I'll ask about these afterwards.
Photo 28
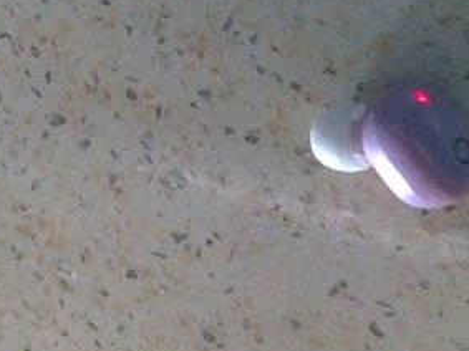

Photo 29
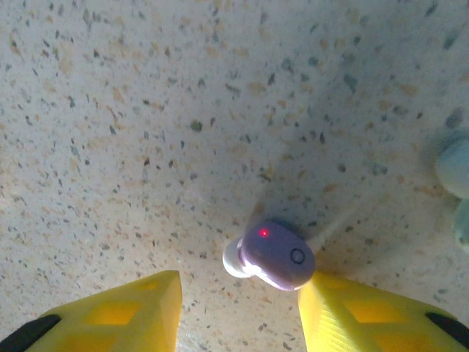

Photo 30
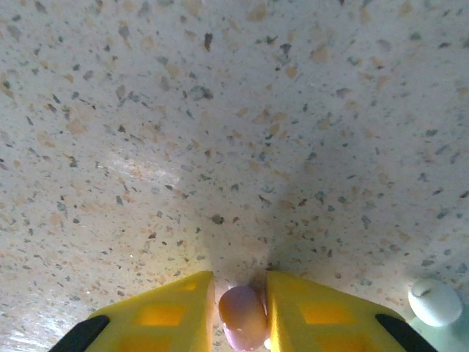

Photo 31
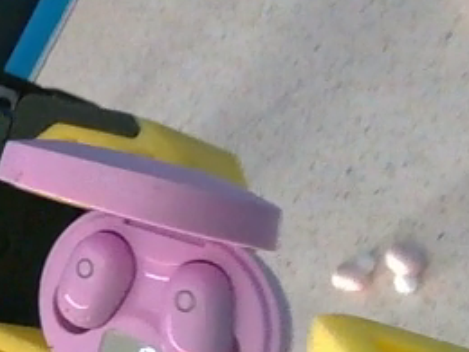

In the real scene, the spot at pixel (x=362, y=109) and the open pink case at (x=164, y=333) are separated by 36.0 cm, point to point.
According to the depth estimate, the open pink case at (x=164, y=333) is 14.9 cm from the camera.
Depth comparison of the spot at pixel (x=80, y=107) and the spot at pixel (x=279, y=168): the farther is the spot at pixel (x=279, y=168).
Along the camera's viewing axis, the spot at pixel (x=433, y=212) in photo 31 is 44.1 cm out.
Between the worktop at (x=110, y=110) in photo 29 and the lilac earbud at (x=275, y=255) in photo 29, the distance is 6.7 cm.
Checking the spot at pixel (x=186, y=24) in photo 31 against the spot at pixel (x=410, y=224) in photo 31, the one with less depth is the spot at pixel (x=410, y=224) in photo 31.
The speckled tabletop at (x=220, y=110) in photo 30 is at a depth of 7.2 cm.
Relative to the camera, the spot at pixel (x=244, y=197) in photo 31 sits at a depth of 12.5 cm.
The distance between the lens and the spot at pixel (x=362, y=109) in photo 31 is 48.6 cm.
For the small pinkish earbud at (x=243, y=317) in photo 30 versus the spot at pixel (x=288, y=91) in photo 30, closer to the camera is the spot at pixel (x=288, y=91) in photo 30.
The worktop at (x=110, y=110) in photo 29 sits 9.1 cm from the camera.
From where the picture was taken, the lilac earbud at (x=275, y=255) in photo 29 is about 7.9 cm away.
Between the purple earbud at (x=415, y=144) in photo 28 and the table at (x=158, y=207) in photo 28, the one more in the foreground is the purple earbud.
